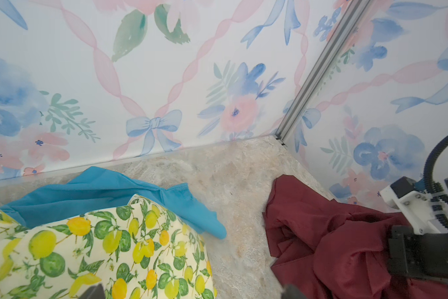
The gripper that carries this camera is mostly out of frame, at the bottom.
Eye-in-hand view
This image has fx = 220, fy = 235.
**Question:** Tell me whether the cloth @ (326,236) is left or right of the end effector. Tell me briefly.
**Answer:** Right, I think.

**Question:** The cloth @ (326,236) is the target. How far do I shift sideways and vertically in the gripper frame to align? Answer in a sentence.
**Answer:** The gripper should go 25.1 cm to the right and 19.9 cm down.

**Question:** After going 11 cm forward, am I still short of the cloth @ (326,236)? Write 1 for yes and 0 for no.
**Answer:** 1

